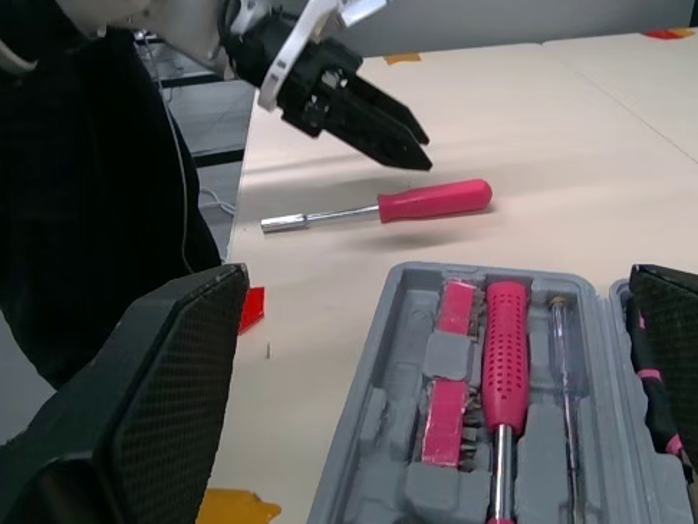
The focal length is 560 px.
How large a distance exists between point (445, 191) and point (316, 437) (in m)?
0.208

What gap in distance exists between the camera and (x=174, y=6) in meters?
0.343

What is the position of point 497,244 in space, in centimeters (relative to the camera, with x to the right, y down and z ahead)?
(10.1, -1.2, 37.7)

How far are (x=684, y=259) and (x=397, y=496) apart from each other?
0.239 m

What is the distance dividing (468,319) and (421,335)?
0.027 meters

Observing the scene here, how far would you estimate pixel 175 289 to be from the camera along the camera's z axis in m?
0.084

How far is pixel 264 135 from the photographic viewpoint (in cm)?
58.2

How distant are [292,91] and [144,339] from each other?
0.300m

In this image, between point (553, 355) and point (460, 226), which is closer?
point (553, 355)

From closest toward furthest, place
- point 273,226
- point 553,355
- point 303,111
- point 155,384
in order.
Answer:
point 155,384 → point 553,355 → point 303,111 → point 273,226

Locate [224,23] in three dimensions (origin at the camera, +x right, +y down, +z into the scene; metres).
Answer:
(-0.078, -0.150, 0.350)

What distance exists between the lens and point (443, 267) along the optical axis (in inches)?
13.15

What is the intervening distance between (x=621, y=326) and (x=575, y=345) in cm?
2.6

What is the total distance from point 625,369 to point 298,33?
0.263 m

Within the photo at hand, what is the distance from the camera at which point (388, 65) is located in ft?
2.341

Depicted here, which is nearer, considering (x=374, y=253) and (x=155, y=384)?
(x=155, y=384)

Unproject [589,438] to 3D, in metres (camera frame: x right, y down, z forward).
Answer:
(0.104, 0.076, 0.238)

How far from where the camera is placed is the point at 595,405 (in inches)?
9.68

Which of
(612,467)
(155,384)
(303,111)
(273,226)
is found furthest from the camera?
(273,226)

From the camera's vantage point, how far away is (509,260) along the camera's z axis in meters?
0.361

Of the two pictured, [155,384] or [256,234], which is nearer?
[155,384]

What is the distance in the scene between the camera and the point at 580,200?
16.05 inches

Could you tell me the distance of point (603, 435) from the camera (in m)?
0.233
